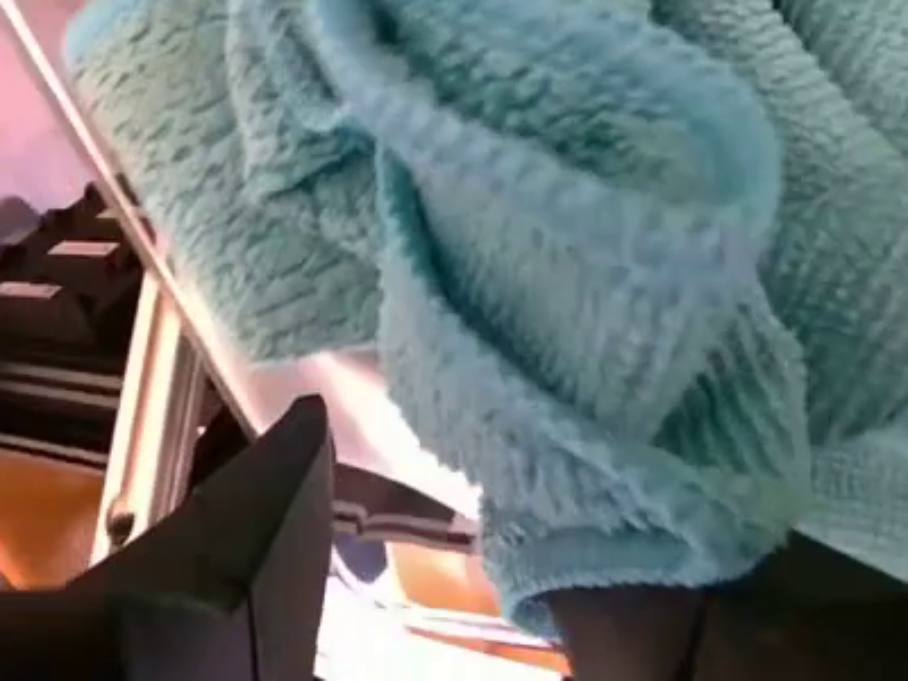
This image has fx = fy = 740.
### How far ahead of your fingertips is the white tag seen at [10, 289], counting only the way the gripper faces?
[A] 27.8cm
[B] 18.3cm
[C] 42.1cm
[A] 27.8cm

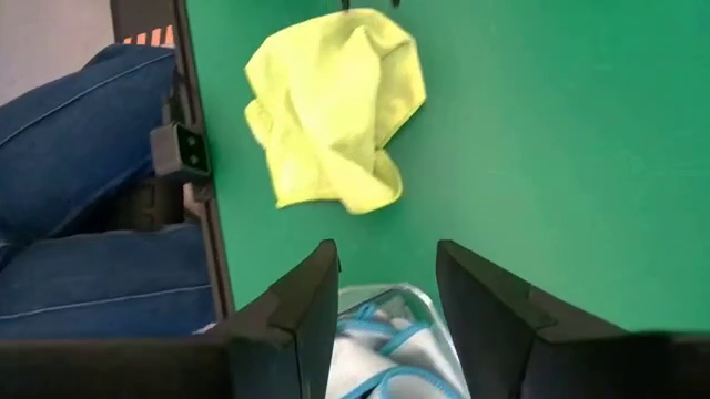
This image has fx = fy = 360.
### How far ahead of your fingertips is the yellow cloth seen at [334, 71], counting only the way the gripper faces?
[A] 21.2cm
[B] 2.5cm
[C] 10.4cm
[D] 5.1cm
[A] 21.2cm

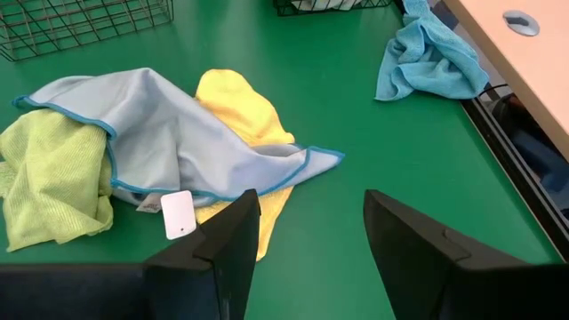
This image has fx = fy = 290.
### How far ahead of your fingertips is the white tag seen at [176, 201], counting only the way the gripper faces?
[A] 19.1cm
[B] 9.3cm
[A] 19.1cm

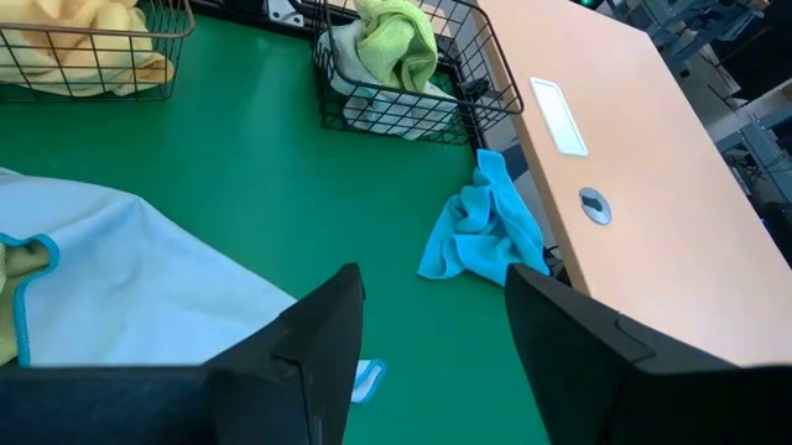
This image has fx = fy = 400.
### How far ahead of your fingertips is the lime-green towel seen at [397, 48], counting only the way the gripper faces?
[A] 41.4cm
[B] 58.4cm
[A] 41.4cm

